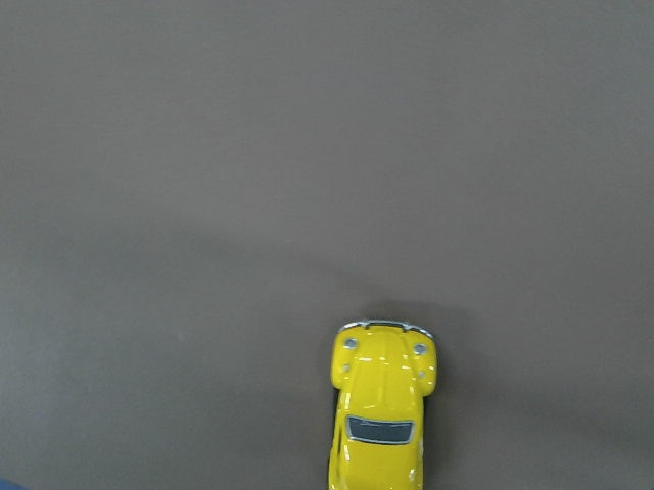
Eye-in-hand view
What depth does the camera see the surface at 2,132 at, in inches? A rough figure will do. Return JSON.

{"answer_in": 9}

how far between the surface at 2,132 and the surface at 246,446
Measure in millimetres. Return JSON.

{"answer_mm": 206}

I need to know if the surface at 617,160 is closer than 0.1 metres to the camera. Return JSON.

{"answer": false}

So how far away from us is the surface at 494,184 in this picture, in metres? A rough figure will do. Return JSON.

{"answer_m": 0.21}

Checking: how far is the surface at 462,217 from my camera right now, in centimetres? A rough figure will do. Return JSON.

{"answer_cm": 22}

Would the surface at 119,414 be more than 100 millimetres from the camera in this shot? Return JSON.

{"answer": true}

